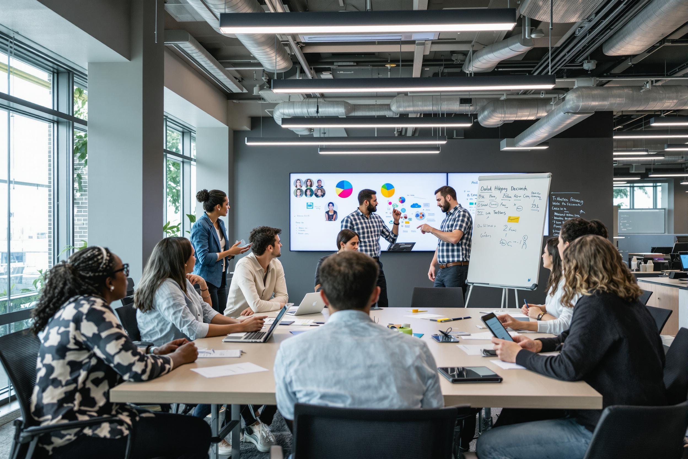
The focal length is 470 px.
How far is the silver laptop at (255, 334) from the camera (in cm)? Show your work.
Endpoints: (222, 340), (291, 304)
Real span: about 42.0 cm
Span in the image = sqrt((291 - 222)^2 + (340 - 304)^2) = 78 px
Depth = focal length * real span / span in the image = 470 * 42.0 / 78 = 253.1 cm
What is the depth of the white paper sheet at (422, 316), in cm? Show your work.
Endpoints: (404, 316), (446, 316)
Real span: about 29.8 cm
Span in the image = 446 - 404 = 42 px
Depth = focal length * real span / span in the image = 470 * 29.8 / 42 = 333.5 cm
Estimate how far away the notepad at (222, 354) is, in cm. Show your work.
Endpoints: (198, 353), (241, 353)
Real span: about 20.8 cm
Span in the image = 241 - 198 = 43 px
Depth = focal length * real span / span in the image = 470 * 20.8 / 43 = 227.3 cm
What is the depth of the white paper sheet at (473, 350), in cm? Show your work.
Endpoints: (456, 345), (493, 345)
Real span: about 19.0 cm
Span in the image = 493 - 456 = 37 px
Depth = focal length * real span / span in the image = 470 * 19.0 / 37 = 241.4 cm
